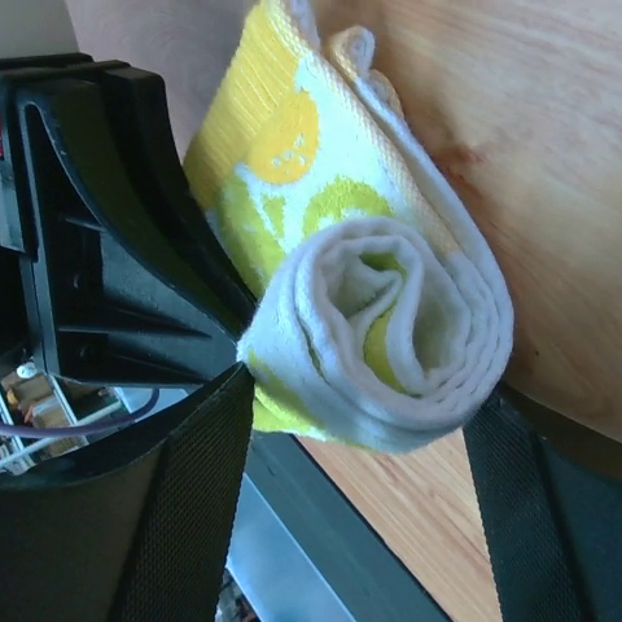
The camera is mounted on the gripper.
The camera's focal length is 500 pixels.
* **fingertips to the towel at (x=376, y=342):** 0.04 metres
